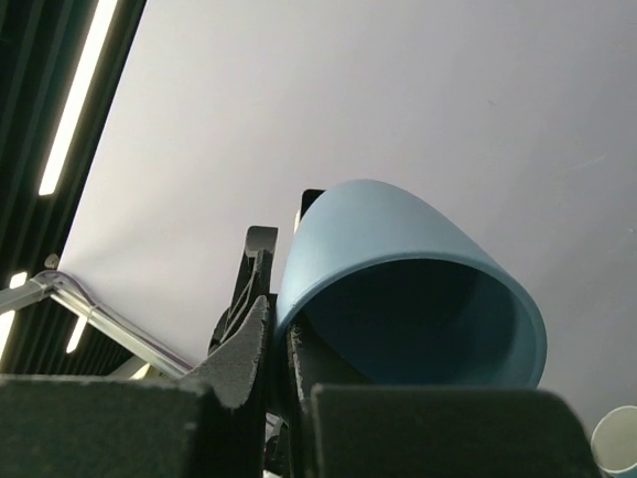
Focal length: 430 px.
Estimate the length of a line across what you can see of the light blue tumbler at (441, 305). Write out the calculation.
Physical span ≈ 8.1 cm
Endpoints: (291, 247), (546, 347)
Span in the image = √((546 − 291)² + (347 − 247)²) = 274 px
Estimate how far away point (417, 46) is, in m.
0.582
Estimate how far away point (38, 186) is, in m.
2.460
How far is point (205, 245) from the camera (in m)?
0.768
